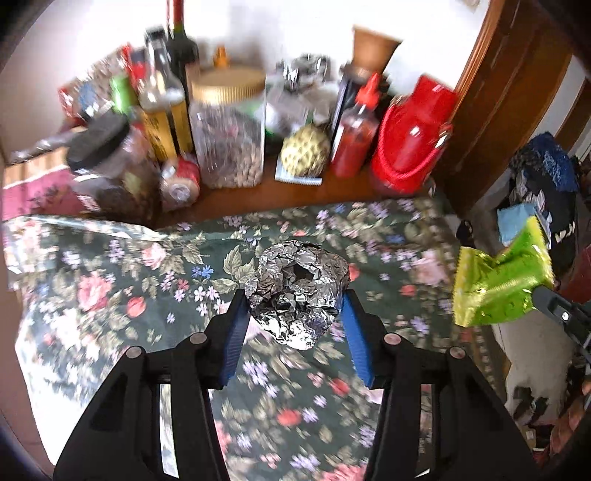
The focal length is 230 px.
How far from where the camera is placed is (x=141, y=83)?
0.791 ft

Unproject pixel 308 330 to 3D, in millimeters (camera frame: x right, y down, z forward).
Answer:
(6, 45, 105)

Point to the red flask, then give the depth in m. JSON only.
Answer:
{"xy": [410, 144], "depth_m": 0.270}

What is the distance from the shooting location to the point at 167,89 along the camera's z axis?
0.780ft

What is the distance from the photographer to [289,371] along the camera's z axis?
20.2cm

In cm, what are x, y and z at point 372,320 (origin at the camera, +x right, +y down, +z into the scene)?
(3.3, 3.5, 8.8)

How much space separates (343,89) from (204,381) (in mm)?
376

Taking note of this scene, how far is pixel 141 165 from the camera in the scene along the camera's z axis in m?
0.25

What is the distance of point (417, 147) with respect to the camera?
10.41 inches

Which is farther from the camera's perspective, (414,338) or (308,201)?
(308,201)

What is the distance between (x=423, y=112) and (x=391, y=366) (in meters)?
0.30

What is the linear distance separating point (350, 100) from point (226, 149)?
7.63 inches

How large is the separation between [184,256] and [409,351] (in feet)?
0.84

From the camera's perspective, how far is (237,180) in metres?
0.31

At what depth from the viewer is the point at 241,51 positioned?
36.9 centimetres

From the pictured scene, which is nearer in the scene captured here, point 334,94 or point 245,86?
point 245,86

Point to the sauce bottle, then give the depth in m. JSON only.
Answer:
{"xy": [354, 136], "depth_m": 0.301}

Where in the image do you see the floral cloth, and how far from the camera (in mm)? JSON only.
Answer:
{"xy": [110, 289], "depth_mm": 212}

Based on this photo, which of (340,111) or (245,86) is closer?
(245,86)

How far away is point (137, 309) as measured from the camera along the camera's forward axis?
20.8 centimetres
